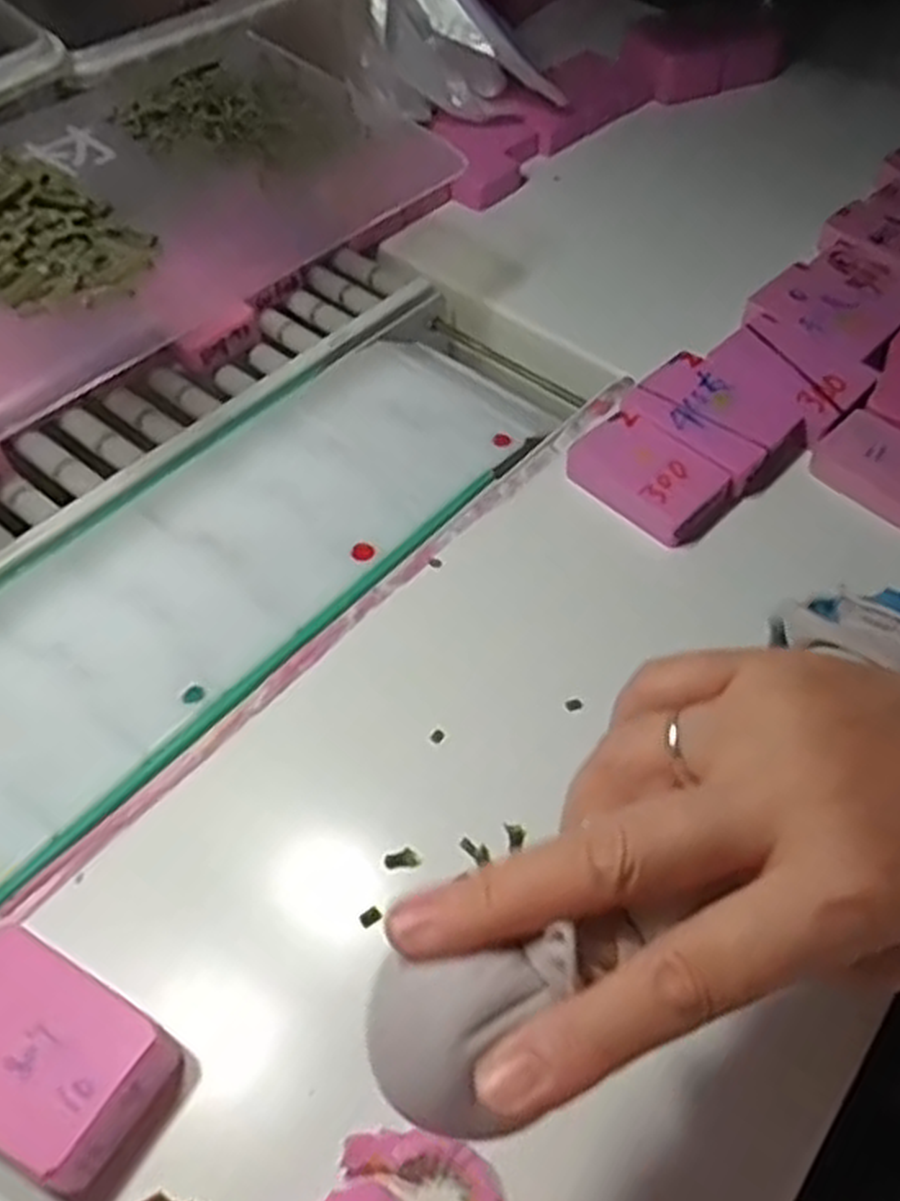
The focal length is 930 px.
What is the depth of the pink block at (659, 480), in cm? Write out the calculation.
Opposite edges: (584, 435), (713, 521)
True span ≈ 7.6 cm
Apparent span = √((713 - 584)² + (521 - 435)²) = 155 px
Distance = focal length · true span / apparent span = 930 · 7.6 / 155 = 45.6 cm
